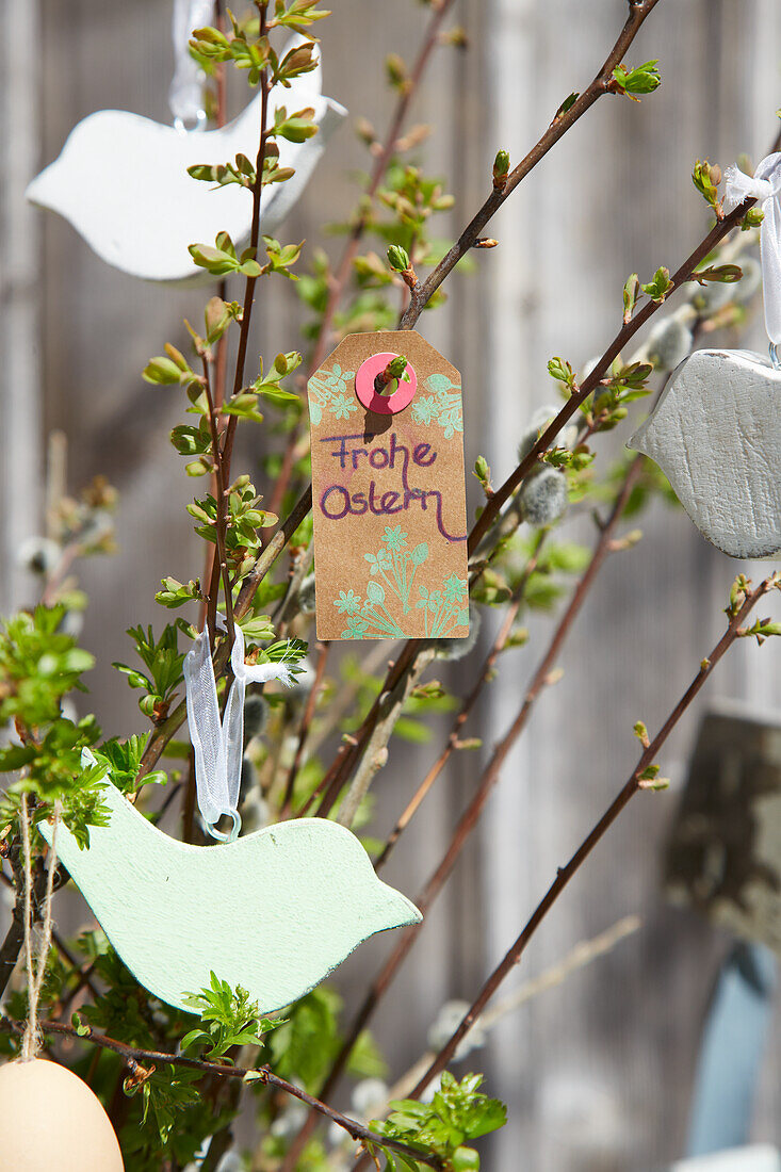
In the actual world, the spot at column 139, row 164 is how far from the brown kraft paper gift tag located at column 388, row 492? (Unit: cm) 14.0 cm.
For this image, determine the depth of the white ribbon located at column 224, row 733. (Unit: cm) 29.1 cm.
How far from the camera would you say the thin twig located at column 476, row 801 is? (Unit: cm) 37.0 cm.
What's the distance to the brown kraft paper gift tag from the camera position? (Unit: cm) 29.2 cm.
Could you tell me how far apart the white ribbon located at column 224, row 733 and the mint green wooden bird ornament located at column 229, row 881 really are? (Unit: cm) 3.8 cm.
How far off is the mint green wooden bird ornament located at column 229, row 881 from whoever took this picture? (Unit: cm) 28.6 cm.
